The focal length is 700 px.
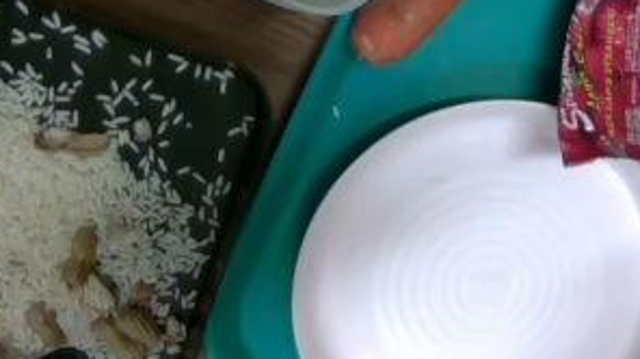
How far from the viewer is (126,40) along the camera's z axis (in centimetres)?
31.9

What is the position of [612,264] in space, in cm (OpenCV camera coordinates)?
(14.3, 4.2, 32.8)

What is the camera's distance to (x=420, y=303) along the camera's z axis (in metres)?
0.338

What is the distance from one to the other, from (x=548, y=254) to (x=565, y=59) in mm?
97

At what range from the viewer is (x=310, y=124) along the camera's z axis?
32.1 cm

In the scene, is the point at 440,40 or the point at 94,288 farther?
the point at 94,288

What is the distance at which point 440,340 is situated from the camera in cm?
34.1

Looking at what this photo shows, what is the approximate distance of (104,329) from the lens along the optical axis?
0.345 meters

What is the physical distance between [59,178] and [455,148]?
0.175 m

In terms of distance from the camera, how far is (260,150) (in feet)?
1.079

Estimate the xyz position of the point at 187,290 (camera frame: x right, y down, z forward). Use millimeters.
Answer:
(-59, 51, 343)

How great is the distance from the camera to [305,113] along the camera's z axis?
31.6 cm

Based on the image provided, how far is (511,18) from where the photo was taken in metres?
0.314

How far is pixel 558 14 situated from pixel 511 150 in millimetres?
68

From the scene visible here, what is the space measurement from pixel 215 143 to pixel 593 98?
170mm

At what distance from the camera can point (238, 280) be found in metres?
0.339

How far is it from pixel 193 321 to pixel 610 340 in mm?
202

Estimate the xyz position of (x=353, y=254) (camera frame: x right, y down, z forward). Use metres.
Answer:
(0.017, 0.034, 0.331)

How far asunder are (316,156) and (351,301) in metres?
0.070
